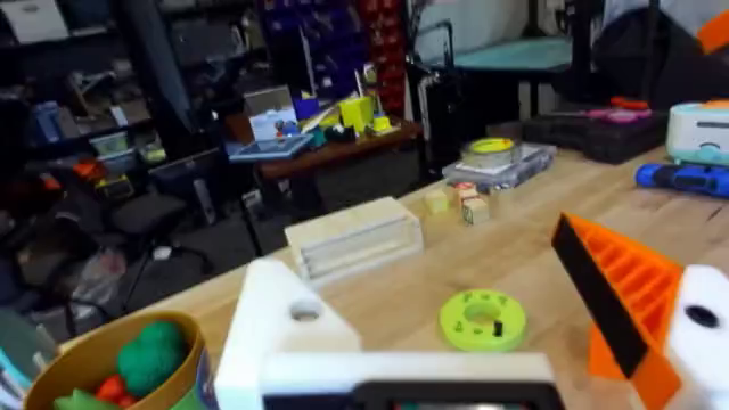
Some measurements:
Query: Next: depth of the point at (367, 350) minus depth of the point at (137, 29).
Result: Approx. -2.50 m
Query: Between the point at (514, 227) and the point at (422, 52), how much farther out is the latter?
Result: Approx. 2.10 m
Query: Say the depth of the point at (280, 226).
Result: Approx. 2.92 m
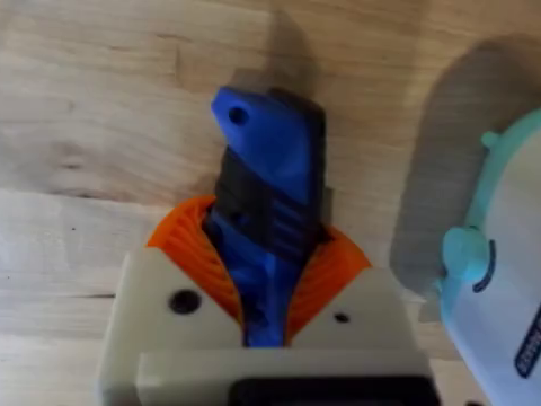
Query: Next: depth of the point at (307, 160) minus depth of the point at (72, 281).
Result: Approx. -0.04 m
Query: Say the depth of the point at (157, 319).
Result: Approx. 0.14 m
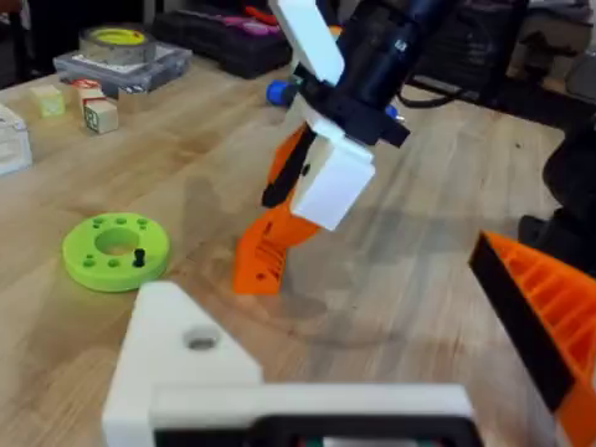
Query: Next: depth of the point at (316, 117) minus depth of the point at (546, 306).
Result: Approx. 0.17 m
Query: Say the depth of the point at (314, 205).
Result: Approx. 0.31 m
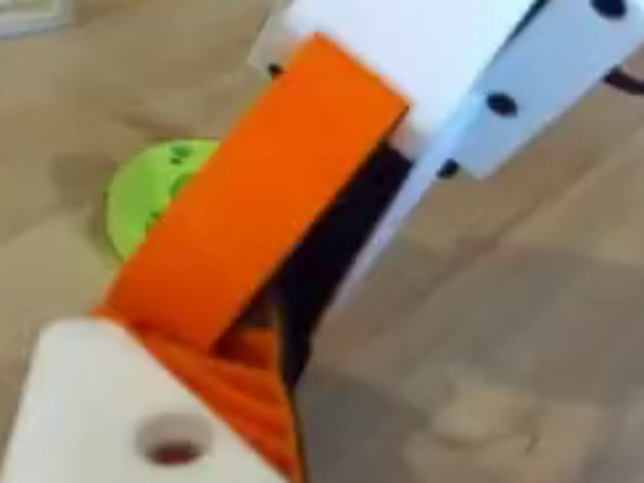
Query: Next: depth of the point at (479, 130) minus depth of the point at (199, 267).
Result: Approx. 0.08 m
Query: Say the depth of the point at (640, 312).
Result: Approx. 0.45 m
